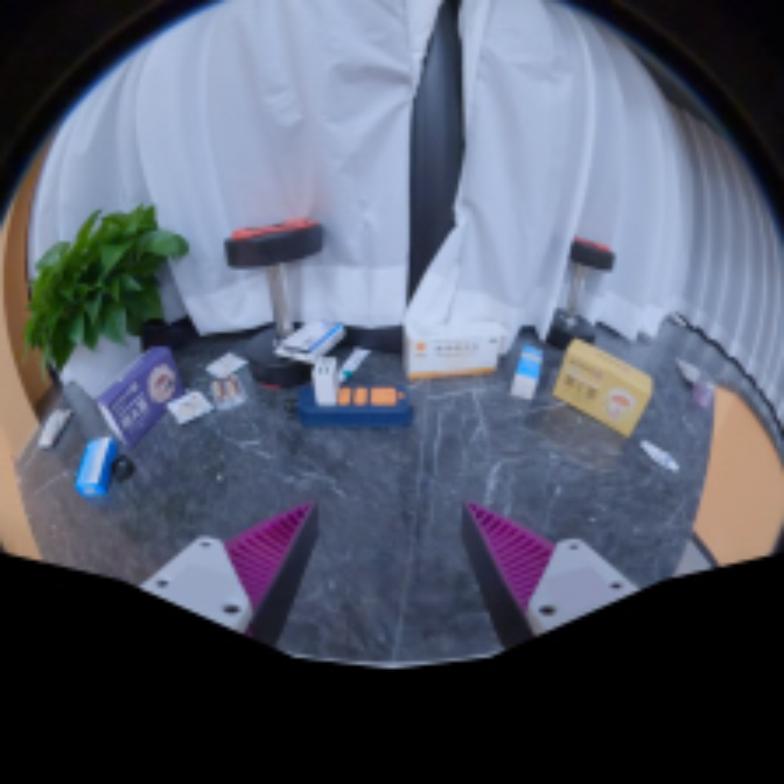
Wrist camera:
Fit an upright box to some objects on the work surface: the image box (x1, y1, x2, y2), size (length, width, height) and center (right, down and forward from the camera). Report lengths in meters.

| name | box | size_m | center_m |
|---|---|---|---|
| blue power strip | [298, 385, 413, 427] | [0.166, 0.051, 0.031] | [-0.056, 0.026, 0.446] |

